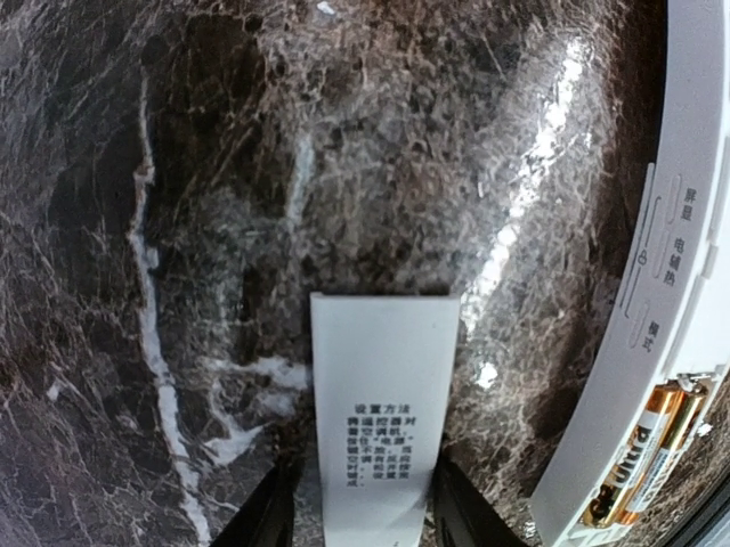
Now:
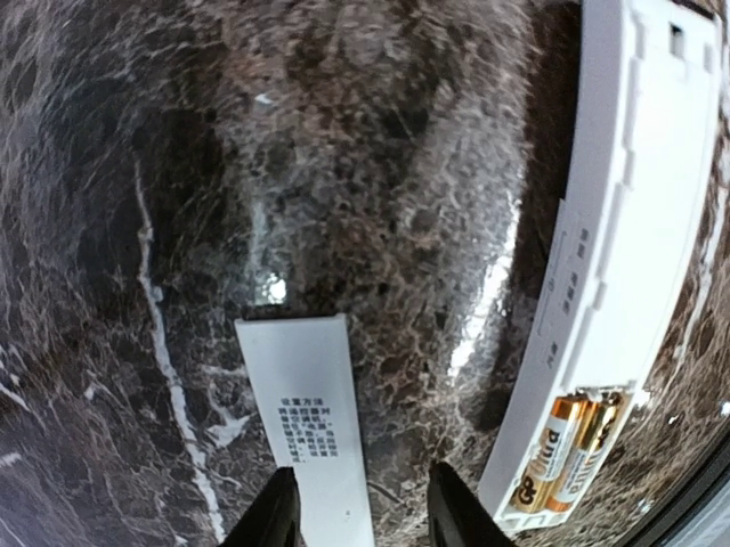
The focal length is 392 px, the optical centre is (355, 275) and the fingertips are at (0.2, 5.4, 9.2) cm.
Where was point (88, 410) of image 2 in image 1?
[51, 415]
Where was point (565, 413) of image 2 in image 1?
[659, 405]
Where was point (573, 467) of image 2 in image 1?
[652, 471]
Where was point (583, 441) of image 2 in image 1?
[666, 439]
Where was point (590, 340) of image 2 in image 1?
[697, 314]
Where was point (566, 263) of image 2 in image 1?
[664, 230]
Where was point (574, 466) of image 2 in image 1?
[653, 469]
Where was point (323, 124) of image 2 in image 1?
[399, 45]
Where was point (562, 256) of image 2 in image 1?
[658, 224]
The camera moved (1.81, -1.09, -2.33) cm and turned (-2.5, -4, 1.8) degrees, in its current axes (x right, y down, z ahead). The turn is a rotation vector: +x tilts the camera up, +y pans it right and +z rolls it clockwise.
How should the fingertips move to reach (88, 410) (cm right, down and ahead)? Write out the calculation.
Match in image 1: (51, 415)
Lens distortion: too large to triangulate
Depth by eye ≈ 12.1 cm
Right of the camera ≈ -10.3 cm
Down from the camera ≈ 5.3 cm
Offset = (right, down, depth) − fingertips = (-10.3, 5.3, 12.1) − (0.2, 5.4, 9.2) = (-10.5, -0.1, 2.9) cm
Is that point where the fingertips would close? no
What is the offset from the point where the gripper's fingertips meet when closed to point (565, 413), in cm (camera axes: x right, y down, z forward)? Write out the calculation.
Match in image 1: (659, 405)
Lens distortion: too large to triangulate
Depth by eye ≈ 8.2 cm
Right of the camera ≈ 5.1 cm
Down from the camera ≈ 3.4 cm
Offset = (right, down, depth) − fingertips = (5.1, 3.4, 8.2) − (0.2, 5.4, 9.2) = (4.9, -2.0, -1.0) cm
Is that point where the fingertips would close? no
